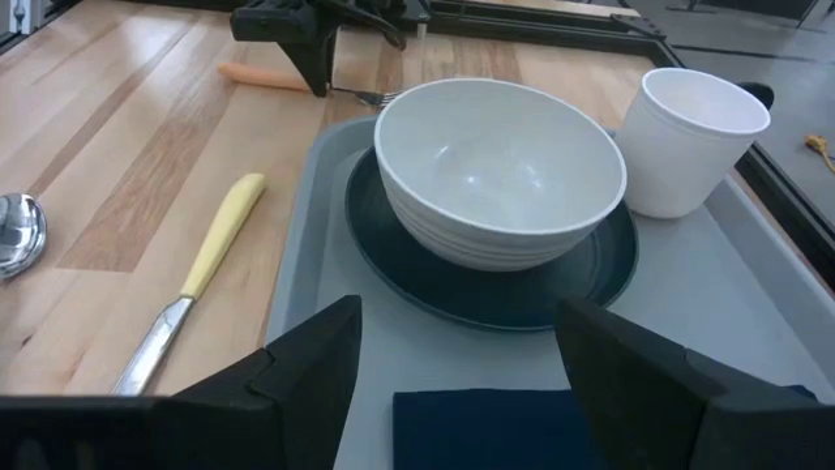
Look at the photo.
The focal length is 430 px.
tcp to the metal spoon near column 21, row 210 along the approach axis, how far
Answer in a sentence. Along where the gripper points, the separation between its tips and the metal spoon near column 21, row 210 is 15 centimeters.
Figure out whether the dark blue napkin near column 465, row 430 lies left or right of the hand. Answer in a sentence. Relative to my fingers, the dark blue napkin near column 465, row 430 is on my right.
Relative to the gripper, how far over to the left or right is the dark teal plate near column 502, row 300? Answer in a sentence. Lining my fingers up with the dark teal plate near column 502, row 300 takes a sideways move of 4 centimeters right.
Camera-to-dark blue napkin near column 465, row 430 range? Answer in a sentence. The camera is separated from the dark blue napkin near column 465, row 430 by 21 centimeters.
